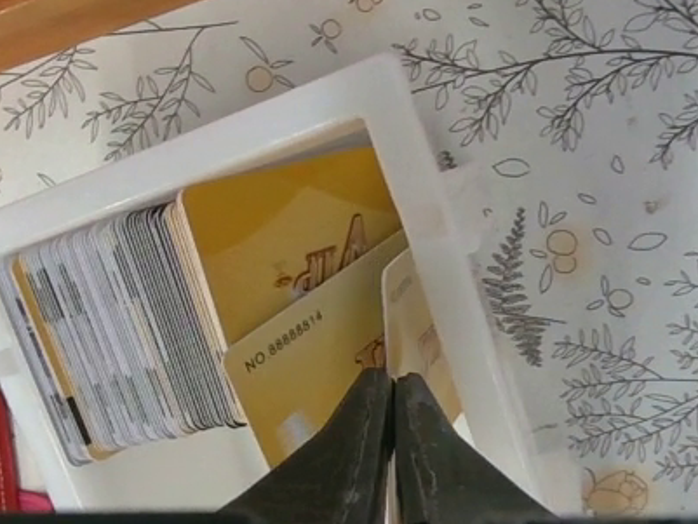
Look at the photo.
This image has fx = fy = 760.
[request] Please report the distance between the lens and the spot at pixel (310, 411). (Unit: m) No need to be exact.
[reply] 0.17 metres, roughly.
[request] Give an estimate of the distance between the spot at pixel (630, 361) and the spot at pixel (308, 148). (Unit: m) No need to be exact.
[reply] Approximately 0.12 metres.
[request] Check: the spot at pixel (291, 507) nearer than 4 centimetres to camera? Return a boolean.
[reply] false
